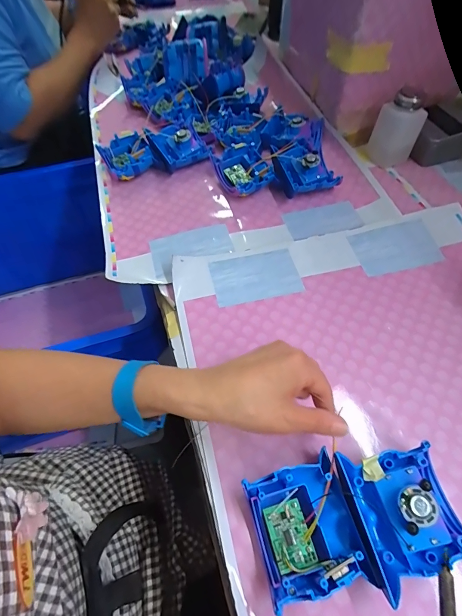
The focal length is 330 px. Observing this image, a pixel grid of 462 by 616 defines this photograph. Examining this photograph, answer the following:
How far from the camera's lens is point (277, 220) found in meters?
0.476

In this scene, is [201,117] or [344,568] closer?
[344,568]

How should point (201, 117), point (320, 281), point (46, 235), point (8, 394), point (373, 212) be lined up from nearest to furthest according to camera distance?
point (8, 394) < point (320, 281) < point (373, 212) < point (201, 117) < point (46, 235)

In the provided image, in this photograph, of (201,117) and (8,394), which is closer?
(8,394)

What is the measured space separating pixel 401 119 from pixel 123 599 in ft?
2.258

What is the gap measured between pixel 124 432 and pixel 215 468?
1.717 feet

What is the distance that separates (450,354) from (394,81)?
0.420 meters

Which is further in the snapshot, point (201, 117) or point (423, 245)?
point (201, 117)

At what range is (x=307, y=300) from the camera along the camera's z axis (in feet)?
1.304

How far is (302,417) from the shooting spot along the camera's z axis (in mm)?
251

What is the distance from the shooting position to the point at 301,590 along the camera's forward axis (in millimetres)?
229

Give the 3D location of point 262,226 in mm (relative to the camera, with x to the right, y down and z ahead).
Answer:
(45, -116, 469)

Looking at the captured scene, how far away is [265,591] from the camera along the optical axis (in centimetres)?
24.8

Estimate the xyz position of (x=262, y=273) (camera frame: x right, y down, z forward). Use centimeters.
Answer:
(4.0, -4.4, 41.8)

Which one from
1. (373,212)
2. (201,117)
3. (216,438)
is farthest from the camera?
(201,117)

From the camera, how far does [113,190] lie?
1.682 feet

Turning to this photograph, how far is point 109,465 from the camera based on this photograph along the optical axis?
444 millimetres

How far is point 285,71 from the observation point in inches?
23.96

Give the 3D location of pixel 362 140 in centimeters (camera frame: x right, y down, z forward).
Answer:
(22.5, -28.6, 56.1)

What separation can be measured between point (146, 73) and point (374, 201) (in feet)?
1.673

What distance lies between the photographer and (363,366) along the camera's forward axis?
0.348 m

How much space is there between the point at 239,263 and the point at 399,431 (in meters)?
0.258

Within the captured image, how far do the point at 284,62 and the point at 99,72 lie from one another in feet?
1.191
